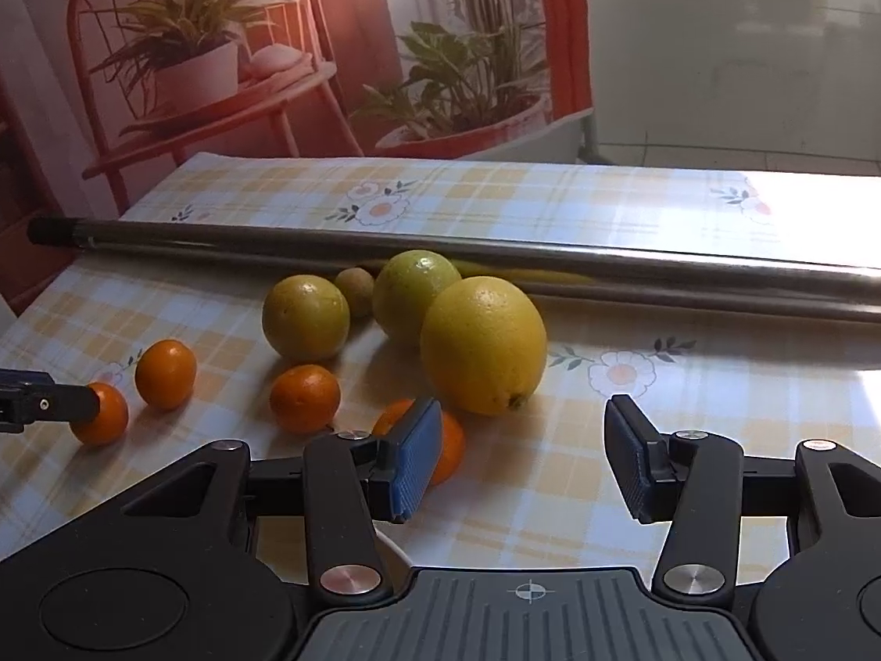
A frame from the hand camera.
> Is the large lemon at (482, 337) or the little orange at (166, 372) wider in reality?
the large lemon
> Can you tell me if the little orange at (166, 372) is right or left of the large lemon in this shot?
left
